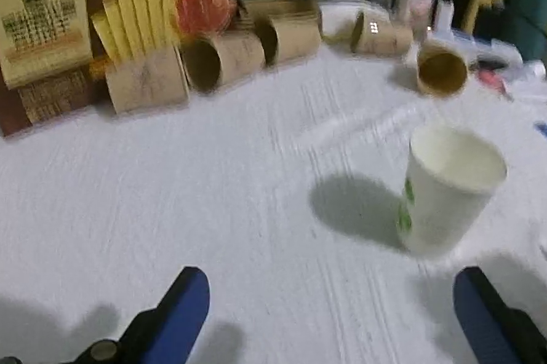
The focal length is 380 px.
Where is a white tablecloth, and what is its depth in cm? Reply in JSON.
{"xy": [149, 213], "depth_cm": 27.8}
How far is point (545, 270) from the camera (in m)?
0.28
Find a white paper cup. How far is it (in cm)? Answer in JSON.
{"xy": [448, 192], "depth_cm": 22.7}
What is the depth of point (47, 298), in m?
0.20
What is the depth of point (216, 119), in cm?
39.5
